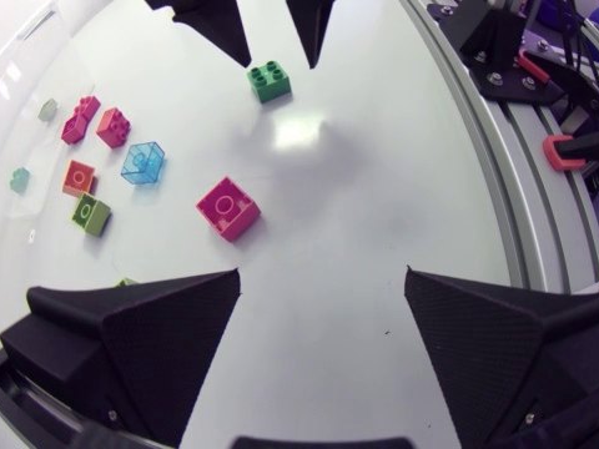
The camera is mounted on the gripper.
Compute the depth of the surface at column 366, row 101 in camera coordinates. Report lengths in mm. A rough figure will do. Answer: 230 mm.
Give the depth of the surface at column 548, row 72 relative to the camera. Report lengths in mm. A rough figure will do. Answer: 154 mm.
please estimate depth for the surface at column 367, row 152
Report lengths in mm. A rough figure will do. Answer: 211 mm.
